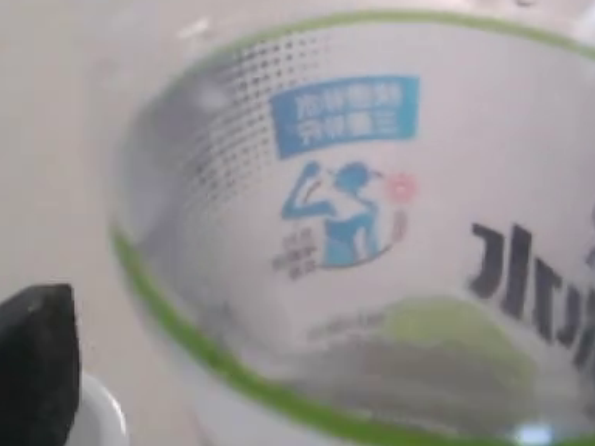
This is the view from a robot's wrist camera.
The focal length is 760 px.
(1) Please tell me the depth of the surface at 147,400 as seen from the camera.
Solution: about 21.2 cm
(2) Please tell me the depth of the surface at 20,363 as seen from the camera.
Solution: about 9.3 cm
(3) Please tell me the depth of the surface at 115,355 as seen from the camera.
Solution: about 22.4 cm
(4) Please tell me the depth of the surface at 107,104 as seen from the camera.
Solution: about 32.3 cm
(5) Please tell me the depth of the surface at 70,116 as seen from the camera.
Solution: about 31.7 cm
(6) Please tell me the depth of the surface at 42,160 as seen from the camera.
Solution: about 29.5 cm
